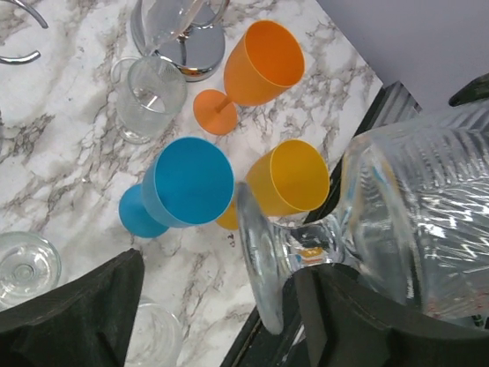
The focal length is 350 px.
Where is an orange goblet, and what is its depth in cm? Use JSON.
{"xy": [264, 65], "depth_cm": 45.4}
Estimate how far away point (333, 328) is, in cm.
10.0
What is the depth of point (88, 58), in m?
0.462
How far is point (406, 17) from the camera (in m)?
0.668
